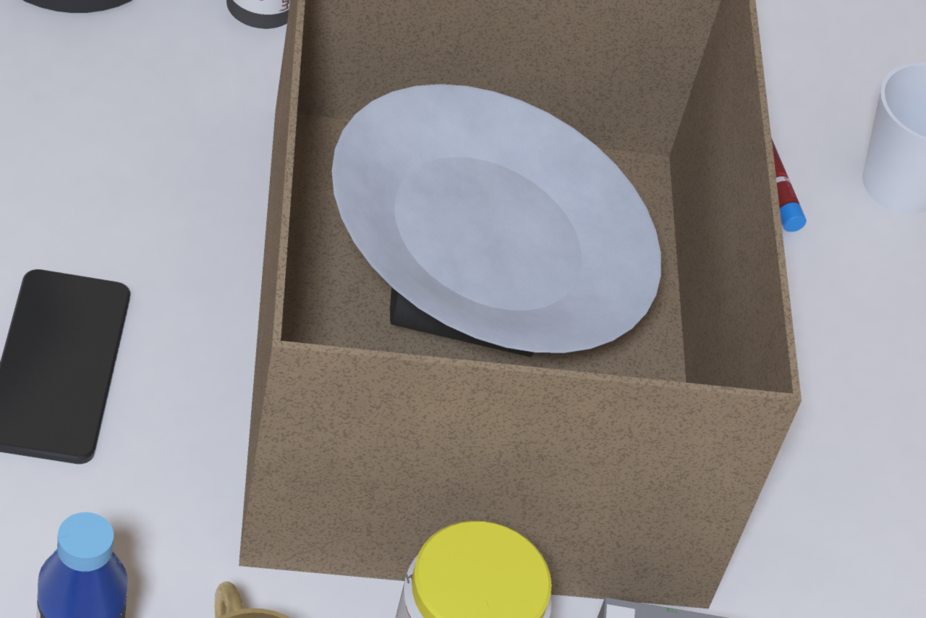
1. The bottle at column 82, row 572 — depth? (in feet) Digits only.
4.1
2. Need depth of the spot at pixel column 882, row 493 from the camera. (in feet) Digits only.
5.0
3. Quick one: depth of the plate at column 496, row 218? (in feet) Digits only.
5.0
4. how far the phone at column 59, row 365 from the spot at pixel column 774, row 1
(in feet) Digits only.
2.3
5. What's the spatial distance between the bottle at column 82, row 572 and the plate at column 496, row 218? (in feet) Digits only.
1.3
